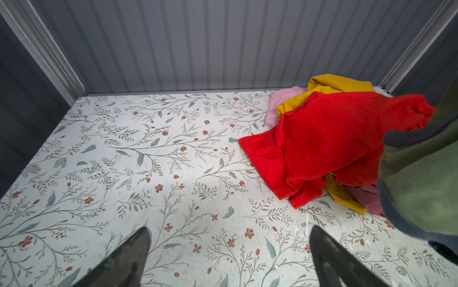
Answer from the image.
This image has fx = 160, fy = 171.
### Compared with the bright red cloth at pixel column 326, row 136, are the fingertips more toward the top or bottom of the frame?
The fingertips are nearer the bottom of the frame than the bright red cloth at pixel column 326, row 136.

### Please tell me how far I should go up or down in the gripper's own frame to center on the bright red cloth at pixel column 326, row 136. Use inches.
Move the gripper 1.5 in down.

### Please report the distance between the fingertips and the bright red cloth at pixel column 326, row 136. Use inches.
Around 11.2 in, I'd say.

